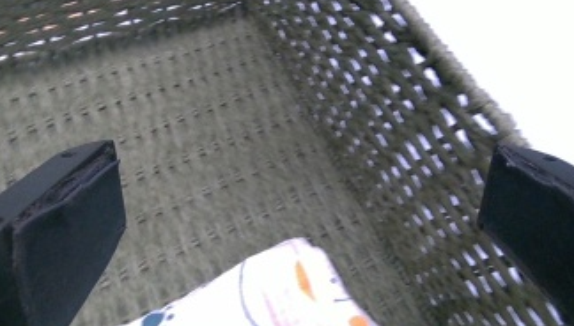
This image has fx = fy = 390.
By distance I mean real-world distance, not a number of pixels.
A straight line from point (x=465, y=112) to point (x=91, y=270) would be 0.127 m long.
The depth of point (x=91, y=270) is 0.077 m.
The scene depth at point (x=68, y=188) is 0.071 m.
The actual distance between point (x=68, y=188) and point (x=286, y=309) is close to 0.125 m.
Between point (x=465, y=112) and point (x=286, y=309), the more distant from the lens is point (x=286, y=309).
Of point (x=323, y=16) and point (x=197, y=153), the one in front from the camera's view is point (x=323, y=16).
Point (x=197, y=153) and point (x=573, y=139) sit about 0.266 m from each other.
